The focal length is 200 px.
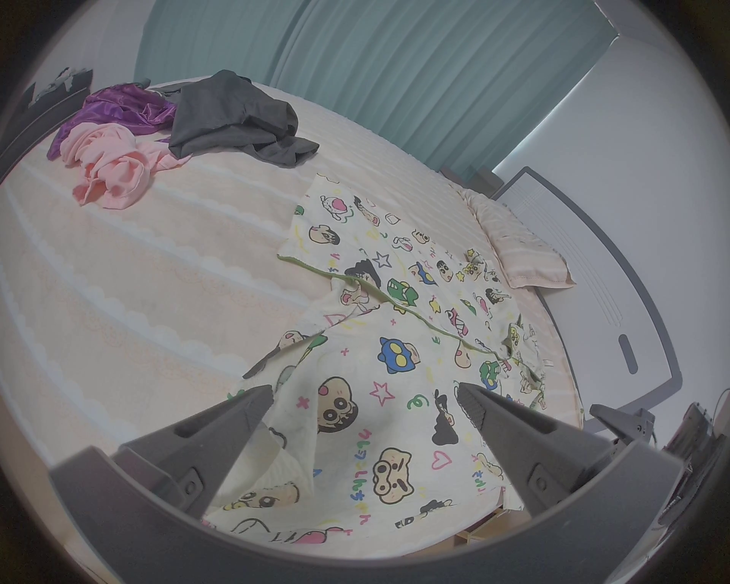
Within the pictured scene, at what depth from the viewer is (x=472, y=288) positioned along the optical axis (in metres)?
0.384

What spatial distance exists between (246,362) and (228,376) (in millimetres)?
17

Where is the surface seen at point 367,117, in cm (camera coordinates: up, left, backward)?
(118.9, -2.8, -107.1)

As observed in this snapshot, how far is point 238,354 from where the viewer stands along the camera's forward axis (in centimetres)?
13.1

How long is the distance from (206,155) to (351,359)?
37.5 cm

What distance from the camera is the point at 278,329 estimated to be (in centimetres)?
15.8

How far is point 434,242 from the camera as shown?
14.96 inches

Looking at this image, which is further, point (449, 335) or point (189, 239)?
point (449, 335)

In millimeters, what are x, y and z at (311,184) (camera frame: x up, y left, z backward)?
(181, 88, -300)

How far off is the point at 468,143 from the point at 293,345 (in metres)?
1.806

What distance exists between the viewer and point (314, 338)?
0.167 meters

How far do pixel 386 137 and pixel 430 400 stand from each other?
5.177 ft

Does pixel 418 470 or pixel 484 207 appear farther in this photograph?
pixel 484 207

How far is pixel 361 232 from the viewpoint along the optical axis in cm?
27.1

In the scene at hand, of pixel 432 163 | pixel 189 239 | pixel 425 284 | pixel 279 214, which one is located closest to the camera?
pixel 189 239

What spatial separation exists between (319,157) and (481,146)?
1.575 metres

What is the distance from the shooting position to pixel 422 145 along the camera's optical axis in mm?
1220

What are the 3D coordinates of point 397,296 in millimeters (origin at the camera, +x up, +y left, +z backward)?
(-5, -43, -244)

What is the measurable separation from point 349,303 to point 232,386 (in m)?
0.127

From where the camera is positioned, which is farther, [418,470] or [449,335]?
[449,335]

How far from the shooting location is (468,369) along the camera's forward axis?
9.48 inches

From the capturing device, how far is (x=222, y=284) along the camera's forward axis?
15.2 centimetres

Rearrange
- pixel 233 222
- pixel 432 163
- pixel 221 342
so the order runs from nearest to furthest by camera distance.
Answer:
pixel 221 342, pixel 233 222, pixel 432 163
